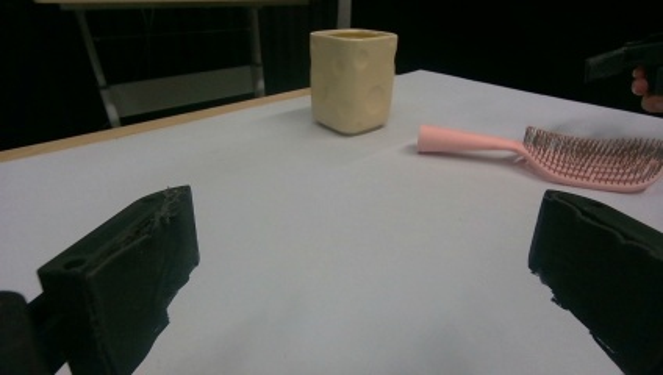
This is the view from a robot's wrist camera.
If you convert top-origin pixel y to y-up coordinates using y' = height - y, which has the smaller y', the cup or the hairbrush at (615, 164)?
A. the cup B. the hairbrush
B
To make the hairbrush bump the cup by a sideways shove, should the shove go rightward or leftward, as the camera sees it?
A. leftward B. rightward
A
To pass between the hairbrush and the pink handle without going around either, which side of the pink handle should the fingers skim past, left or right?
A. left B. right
B
